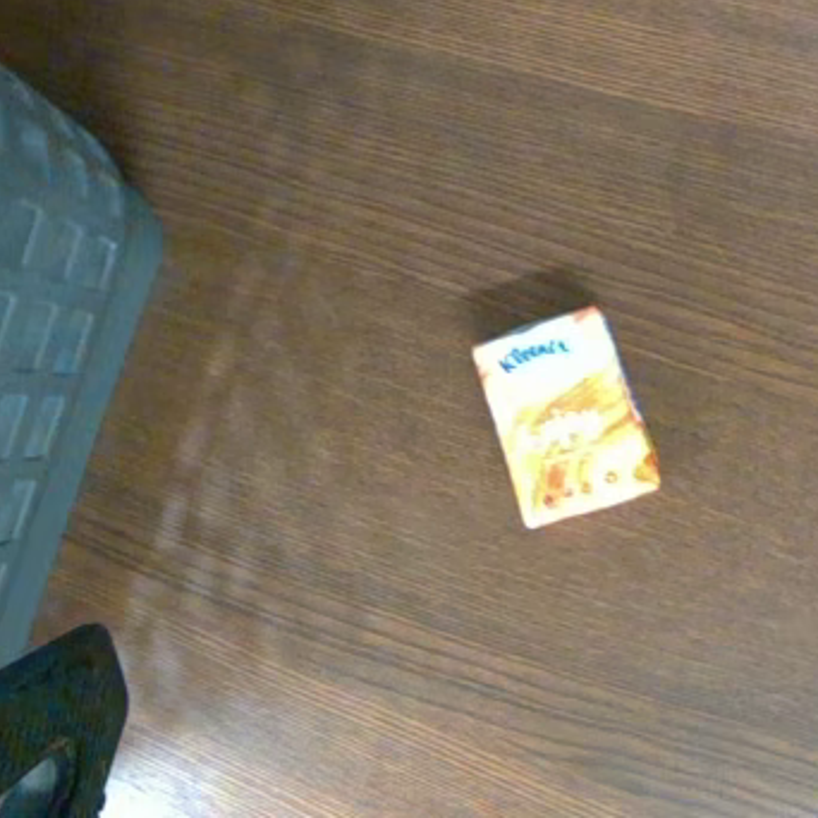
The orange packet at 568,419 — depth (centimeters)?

29.7 centimeters

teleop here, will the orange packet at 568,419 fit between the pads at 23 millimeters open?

nope

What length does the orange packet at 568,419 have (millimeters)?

76 millimeters

